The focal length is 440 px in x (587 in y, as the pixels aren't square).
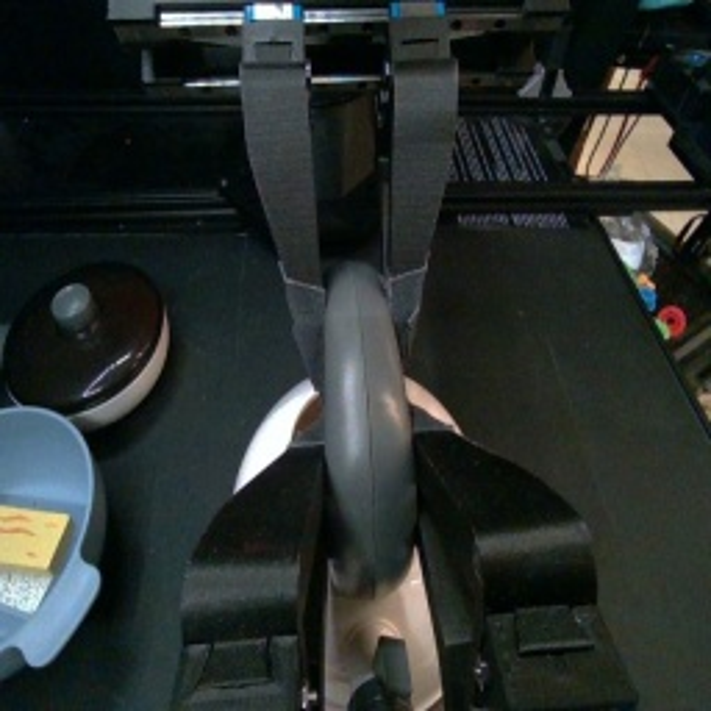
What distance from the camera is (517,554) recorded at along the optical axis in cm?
7.2

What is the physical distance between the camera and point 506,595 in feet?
0.233

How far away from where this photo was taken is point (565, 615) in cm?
7.1
